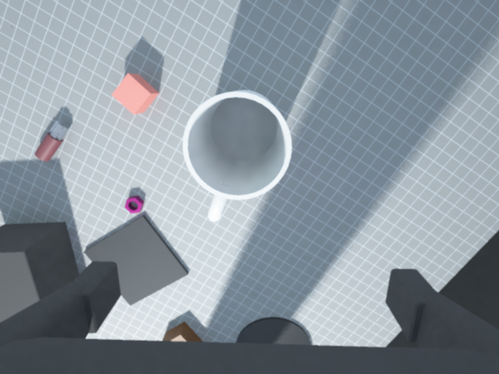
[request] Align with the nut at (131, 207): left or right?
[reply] left
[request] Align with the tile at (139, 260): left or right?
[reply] left
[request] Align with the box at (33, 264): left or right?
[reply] left
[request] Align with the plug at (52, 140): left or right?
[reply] left
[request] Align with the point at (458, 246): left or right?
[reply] right
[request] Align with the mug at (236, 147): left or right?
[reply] left
